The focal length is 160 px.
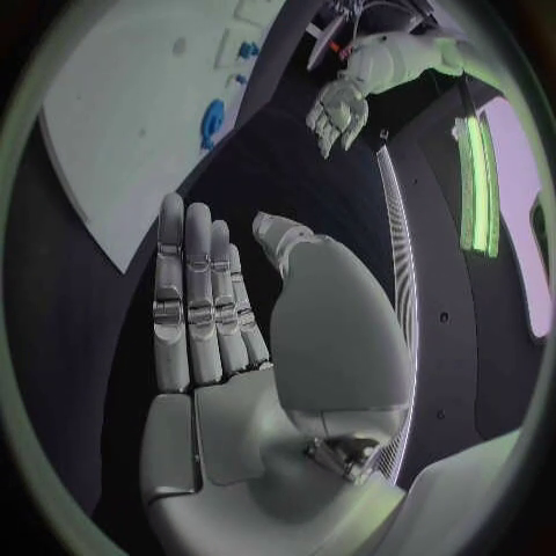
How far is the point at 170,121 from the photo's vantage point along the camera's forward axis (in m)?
0.130
